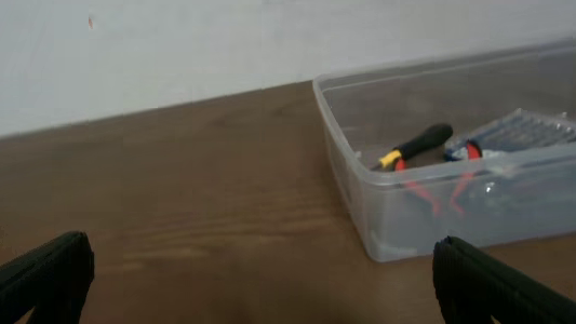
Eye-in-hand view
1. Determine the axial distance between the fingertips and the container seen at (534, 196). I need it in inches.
The forward offset of the container seen at (534, 196) from the gripper's fingertips along the tool axis is 5 in.
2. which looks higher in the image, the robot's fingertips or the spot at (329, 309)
In the image, the robot's fingertips appear higher than the spot at (329, 309).
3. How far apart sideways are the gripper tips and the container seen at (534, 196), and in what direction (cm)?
The lateral move that lines the hand up with the container seen at (534, 196) is 18 cm to the right.
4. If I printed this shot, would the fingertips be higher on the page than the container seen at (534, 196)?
No.
